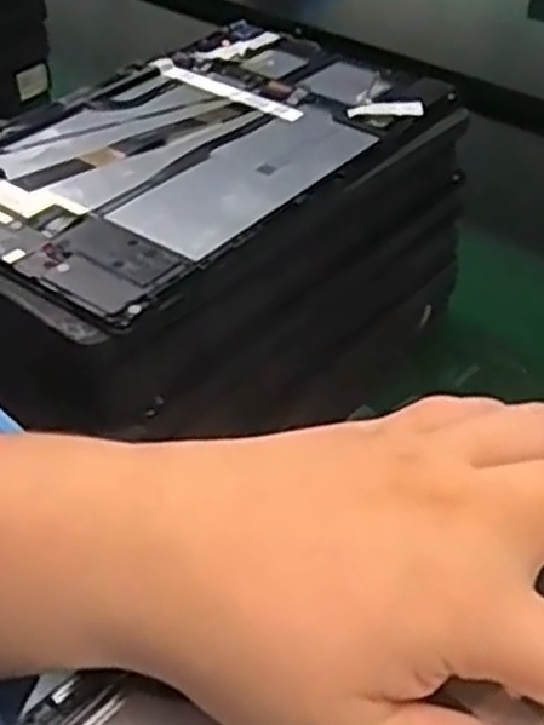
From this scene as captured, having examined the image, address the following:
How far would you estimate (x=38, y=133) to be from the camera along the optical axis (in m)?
0.414

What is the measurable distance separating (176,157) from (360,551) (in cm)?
24.3

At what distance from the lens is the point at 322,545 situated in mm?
208

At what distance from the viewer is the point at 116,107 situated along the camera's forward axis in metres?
0.438

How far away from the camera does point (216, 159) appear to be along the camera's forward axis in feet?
1.305

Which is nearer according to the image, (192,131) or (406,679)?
(406,679)

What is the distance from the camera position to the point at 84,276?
324 millimetres

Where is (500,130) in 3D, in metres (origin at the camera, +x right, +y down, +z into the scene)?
(0.195, -0.198, 0.754)

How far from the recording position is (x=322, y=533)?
21.0 centimetres

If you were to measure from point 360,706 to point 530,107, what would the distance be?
0.660 m

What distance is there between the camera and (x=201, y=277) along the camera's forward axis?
33.0 centimetres

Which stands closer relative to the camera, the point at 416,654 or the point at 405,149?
the point at 416,654

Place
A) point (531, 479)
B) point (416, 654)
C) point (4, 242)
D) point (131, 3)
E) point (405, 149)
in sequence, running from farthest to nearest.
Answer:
point (131, 3) > point (405, 149) > point (4, 242) > point (531, 479) > point (416, 654)

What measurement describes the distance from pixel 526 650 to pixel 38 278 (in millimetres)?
207

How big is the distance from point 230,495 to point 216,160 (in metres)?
0.216

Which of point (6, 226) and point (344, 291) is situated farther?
point (344, 291)

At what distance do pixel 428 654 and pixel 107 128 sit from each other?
302 mm

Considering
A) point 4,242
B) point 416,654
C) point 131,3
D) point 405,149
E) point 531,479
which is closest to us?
point 416,654

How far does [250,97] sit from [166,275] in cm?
16.3

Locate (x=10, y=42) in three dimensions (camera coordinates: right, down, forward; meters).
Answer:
(-0.182, -0.223, 0.619)

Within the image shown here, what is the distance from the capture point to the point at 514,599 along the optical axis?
209 millimetres

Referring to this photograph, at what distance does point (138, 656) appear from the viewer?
217 millimetres

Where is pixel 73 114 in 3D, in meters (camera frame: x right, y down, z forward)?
(-0.095, -0.119, 0.427)
